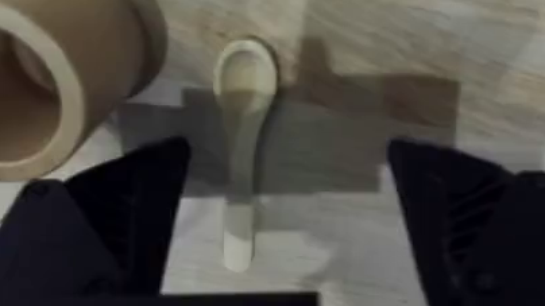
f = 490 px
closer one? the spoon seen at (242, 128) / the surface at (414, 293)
spoon seen at (242, 128)
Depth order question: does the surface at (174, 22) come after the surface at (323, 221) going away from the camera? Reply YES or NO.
NO.
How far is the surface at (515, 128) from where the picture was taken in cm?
20.0
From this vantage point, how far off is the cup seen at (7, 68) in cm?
17.9
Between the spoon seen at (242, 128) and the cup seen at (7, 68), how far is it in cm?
9.0
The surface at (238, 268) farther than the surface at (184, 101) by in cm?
3.3
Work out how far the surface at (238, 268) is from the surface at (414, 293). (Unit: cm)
8.6
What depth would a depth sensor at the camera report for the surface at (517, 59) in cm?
18.6
